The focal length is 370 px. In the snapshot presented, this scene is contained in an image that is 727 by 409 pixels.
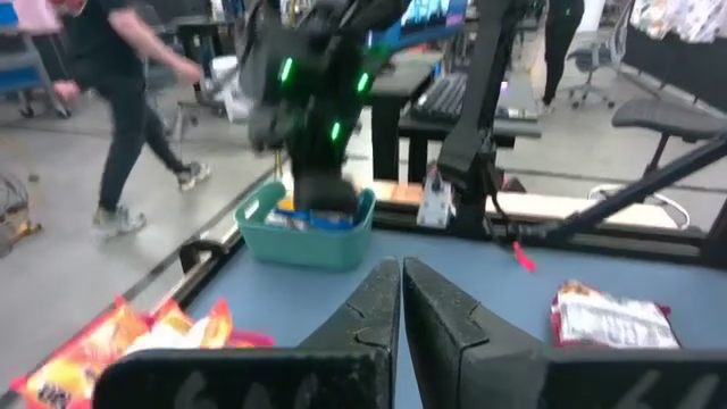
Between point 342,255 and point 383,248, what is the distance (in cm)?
9.3

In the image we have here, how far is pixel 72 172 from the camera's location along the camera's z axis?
113.64 inches

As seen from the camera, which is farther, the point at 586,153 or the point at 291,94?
the point at 586,153

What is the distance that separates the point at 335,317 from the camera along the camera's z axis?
69mm

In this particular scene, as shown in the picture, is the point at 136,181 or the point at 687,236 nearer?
the point at 687,236

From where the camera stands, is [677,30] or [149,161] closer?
[149,161]

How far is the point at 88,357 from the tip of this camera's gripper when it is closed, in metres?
0.358

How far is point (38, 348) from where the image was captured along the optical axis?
1466 millimetres

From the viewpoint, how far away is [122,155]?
2085mm

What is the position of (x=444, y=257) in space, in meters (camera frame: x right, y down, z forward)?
(0.120, 0.076, 0.569)

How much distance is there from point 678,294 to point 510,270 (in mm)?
212

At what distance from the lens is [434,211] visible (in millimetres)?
648

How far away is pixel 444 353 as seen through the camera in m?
0.065

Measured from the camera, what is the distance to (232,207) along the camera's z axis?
2.414m

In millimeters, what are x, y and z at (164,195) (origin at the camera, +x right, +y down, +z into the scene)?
(-1417, -84, 2559)

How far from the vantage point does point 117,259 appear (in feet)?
6.401

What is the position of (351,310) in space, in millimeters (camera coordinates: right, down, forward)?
(-3, 20, 71)

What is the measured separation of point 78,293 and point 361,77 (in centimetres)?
201.2

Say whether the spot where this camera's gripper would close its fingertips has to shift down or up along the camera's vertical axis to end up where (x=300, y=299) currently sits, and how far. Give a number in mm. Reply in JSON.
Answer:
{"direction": "down", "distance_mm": 105}

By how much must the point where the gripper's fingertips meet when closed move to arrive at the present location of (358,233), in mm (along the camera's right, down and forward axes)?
(-22, 17, 406)

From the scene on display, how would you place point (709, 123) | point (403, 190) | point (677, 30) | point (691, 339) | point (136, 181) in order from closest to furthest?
point (691, 339)
point (403, 190)
point (709, 123)
point (136, 181)
point (677, 30)

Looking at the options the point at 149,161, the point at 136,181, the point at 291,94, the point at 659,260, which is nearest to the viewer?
the point at 291,94

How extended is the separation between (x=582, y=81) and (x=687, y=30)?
1.009m

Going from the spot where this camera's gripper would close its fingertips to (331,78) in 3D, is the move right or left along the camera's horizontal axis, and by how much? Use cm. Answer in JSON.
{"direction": "left", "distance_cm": 4.4}

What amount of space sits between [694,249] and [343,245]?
1.713ft

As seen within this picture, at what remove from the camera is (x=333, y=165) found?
40.7cm

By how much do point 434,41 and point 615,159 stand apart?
2.511 m
